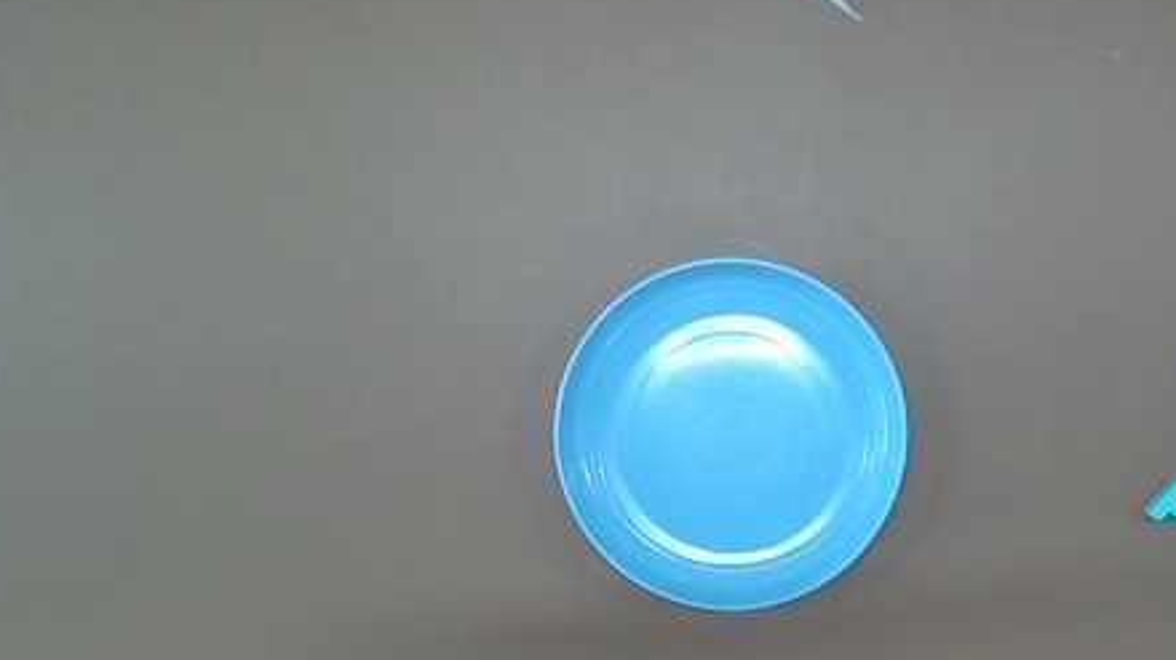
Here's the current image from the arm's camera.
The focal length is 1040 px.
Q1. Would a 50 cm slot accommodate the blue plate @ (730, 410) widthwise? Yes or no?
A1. Yes.

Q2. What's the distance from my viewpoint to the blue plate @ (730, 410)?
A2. It's 60 cm away.

